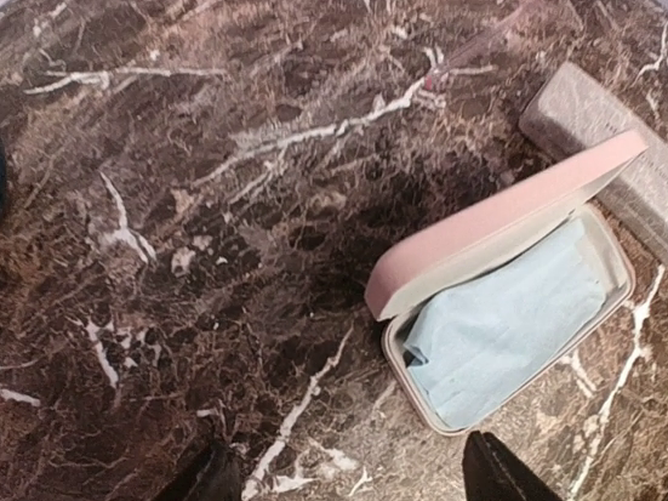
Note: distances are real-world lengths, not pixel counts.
**Distance of the spot at pixel (215, 184) relative to the spot at pixel (47, 216)?**
11.4 centimeters

**How far is it from the spot at pixel (532, 183) over to the spot at pixel (209, 175)?**
17.5 centimeters

**I'd like the distance from the camera to the spot at pixel (366, 365).**
20.9 centimeters

**Give me the difference in range between the spot at pixel (487, 347) and the spot at pixel (532, 183), the first being farther.**
5.3 centimeters

**Estimate how far from the lens the spot at pixel (47, 216) is.**
22.1 centimeters

